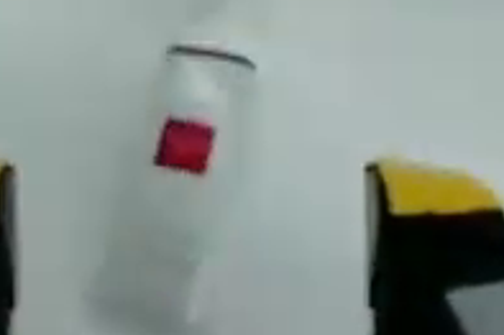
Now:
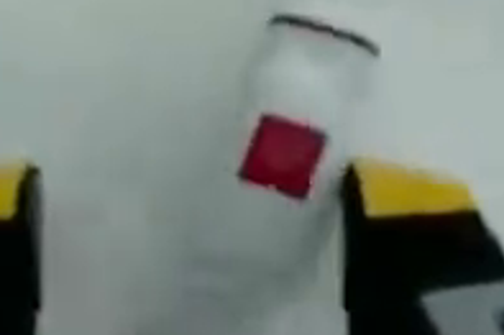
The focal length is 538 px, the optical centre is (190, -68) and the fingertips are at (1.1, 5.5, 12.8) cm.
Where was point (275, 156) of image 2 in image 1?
[180, 148]
